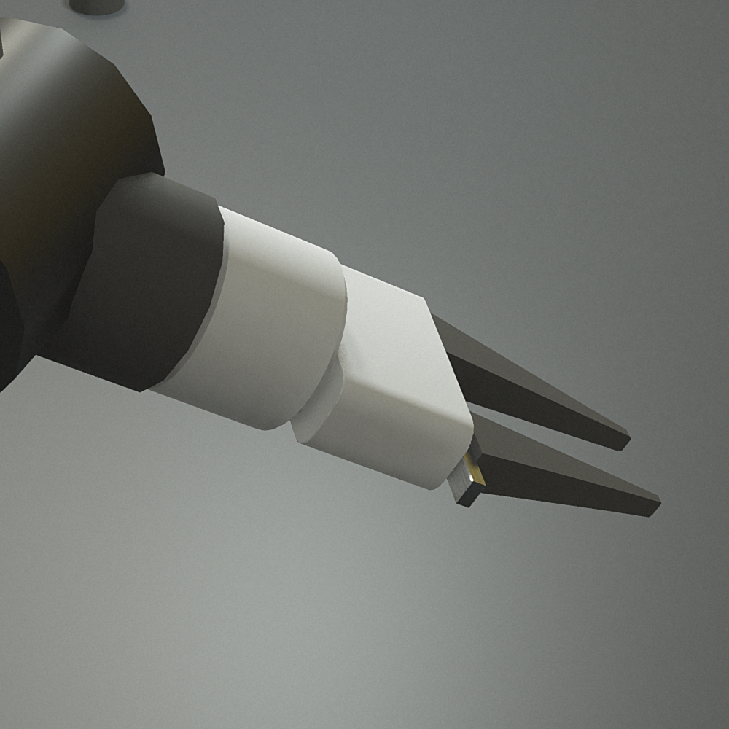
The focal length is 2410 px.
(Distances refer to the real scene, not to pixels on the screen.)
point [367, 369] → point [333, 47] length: 22.2 inches
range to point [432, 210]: 45.9 inches
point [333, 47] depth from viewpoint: 51.0 inches
